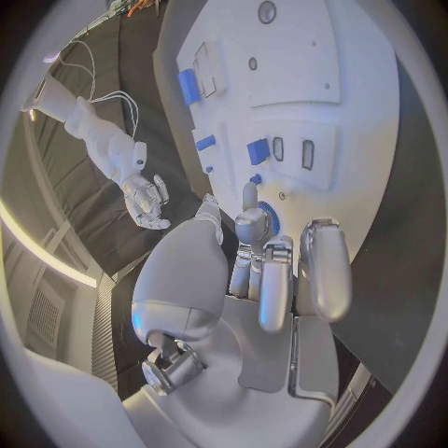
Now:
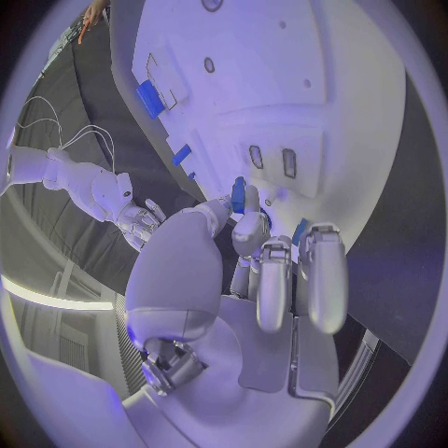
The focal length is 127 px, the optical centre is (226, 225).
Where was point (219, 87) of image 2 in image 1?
[257, 83]
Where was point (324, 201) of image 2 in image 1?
[335, 196]
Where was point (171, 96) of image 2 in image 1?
[212, 84]
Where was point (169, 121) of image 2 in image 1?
[199, 113]
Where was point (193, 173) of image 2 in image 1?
[211, 167]
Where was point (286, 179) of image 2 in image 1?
[302, 171]
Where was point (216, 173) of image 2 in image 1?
[233, 169]
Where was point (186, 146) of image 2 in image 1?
[211, 136]
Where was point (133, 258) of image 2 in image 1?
[129, 243]
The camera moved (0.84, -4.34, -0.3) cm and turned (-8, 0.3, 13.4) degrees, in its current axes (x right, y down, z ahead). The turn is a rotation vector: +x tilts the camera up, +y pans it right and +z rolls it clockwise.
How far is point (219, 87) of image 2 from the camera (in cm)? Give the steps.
Match in image 1: (257, 83)
Lens distortion: too large to triangulate
Depth ≈ 8.9 cm
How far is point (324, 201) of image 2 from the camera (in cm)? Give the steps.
Match in image 1: (335, 196)
Lens distortion: too large to triangulate
Depth ≈ 9.8 cm
